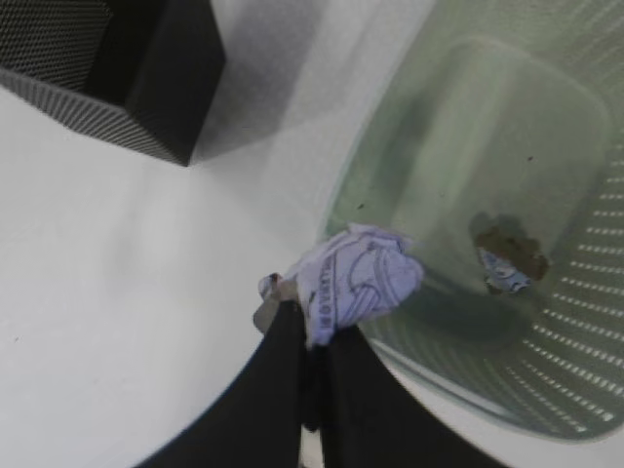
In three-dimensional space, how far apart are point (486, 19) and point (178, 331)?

10.0 inches

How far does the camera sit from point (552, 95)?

11.4 inches

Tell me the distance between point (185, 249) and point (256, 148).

2.8 inches

